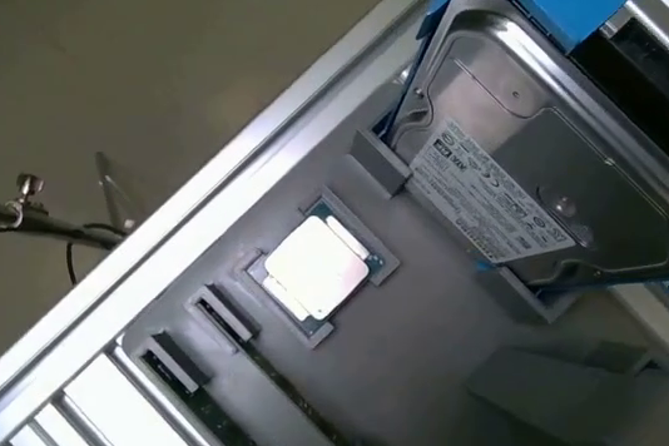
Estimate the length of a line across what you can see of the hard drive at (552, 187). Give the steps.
Actual size: about 9.8 cm
Opposite edges: (423, 58), (644, 279)
Size in pixels = sqrt((644 - 423)^2 + (279 - 58)^2) = 313 px
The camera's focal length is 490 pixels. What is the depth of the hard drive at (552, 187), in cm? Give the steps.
Distance = focal length * actual size / size in pixels = 490 * 9.8 / 313 = 15.3 cm
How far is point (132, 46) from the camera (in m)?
1.148
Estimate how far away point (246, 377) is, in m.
0.260
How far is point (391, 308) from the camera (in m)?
0.260
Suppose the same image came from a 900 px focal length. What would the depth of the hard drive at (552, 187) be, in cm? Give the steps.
Distance = focal length * actual size / size in pixels = 900 * 9.8 / 313 = 28.2 cm
